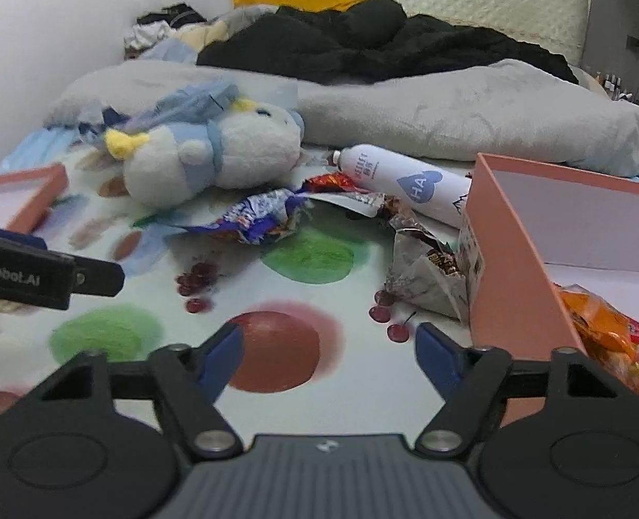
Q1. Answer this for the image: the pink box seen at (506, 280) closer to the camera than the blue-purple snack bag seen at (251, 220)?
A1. yes

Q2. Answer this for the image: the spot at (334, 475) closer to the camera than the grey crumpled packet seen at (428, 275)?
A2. yes

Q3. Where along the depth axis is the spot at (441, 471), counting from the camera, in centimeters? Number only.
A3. 5.0

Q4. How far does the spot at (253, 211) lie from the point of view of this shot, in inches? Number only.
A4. 15.5

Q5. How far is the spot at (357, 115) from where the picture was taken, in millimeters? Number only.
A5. 546

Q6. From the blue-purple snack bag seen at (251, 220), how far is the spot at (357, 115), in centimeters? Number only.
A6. 27.6

